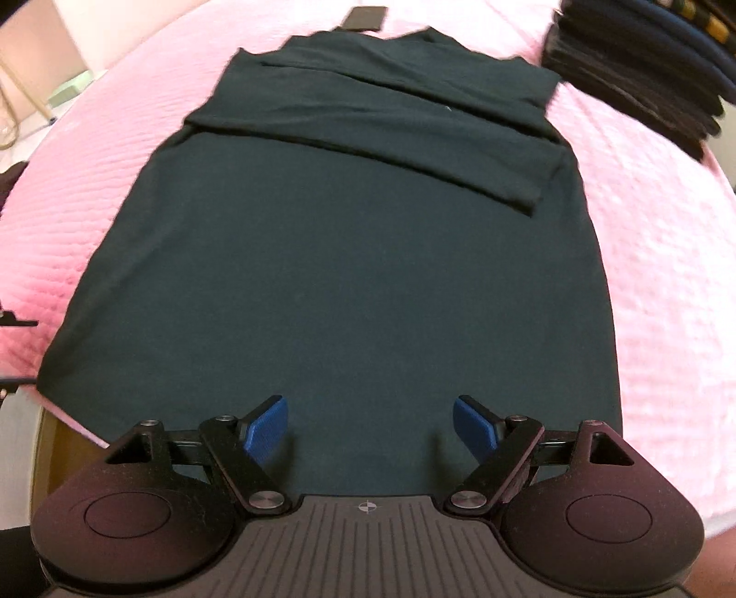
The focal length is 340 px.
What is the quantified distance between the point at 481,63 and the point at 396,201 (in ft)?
0.962

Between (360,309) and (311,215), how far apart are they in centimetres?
9.7

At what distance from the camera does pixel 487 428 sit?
9.9 cm

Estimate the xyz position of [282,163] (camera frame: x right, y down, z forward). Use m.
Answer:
(-0.079, -0.151, 0.305)

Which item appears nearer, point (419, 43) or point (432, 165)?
point (432, 165)

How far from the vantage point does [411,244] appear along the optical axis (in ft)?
0.877

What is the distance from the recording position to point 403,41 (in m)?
0.392

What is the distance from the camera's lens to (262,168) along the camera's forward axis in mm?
306

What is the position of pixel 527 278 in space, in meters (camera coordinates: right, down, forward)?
(0.132, -0.032, 0.251)

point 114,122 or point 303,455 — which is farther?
point 114,122

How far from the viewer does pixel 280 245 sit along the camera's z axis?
0.897 ft

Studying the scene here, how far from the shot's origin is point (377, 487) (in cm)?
19.5

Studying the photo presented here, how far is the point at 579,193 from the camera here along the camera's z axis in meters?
0.276

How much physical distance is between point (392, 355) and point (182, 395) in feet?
0.522

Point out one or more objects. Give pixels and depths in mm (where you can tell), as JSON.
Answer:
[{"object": "dark green shirt", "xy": [349, 257], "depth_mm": 267}, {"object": "pink bedspread", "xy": [666, 239]}]

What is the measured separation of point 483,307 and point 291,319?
14.3 centimetres

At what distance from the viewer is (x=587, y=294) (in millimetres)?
242

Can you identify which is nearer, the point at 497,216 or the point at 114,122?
the point at 497,216
